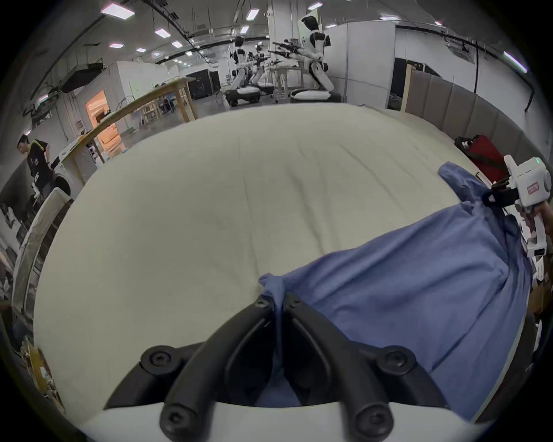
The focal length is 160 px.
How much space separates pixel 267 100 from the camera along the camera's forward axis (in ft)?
9.558

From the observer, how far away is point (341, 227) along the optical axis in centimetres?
17.2

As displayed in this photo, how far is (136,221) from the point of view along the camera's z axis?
0.204 metres

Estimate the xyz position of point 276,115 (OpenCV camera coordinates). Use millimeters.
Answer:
(-2, -368, 492)

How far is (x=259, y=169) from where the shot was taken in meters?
0.257

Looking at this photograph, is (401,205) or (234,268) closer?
(234,268)

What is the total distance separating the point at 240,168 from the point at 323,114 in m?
0.429

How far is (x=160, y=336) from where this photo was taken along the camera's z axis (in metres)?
0.103

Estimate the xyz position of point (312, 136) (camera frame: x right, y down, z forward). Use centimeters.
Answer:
(8.2, -19.5, 34.0)

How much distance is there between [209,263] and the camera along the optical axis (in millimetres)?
154

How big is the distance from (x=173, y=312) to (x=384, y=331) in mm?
179

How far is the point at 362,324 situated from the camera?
0.091m

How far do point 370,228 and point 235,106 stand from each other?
3.623 m

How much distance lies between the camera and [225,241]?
0.556ft

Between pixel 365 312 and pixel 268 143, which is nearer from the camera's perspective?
pixel 365 312

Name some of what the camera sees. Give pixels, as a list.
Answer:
- blue shirt (403, 283)

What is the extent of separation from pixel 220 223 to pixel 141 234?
0.433ft

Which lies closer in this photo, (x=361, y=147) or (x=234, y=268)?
(x=234, y=268)
